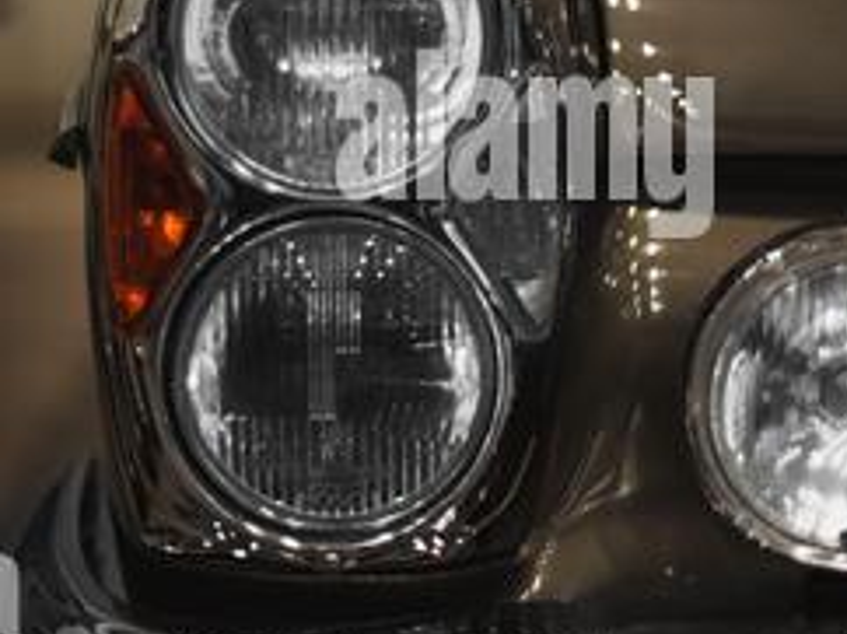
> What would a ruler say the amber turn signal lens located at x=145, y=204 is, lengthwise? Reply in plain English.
Along its longest axis, the amber turn signal lens located at x=145, y=204 measures 0.12m.
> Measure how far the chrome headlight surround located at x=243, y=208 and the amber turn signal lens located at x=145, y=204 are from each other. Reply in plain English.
Taking depth into account, the chrome headlight surround located at x=243, y=208 and the amber turn signal lens located at x=145, y=204 are 0.06m apart.
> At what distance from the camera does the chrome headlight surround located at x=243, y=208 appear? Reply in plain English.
In this image, the depth of the chrome headlight surround located at x=243, y=208 is roughly 1.87m.
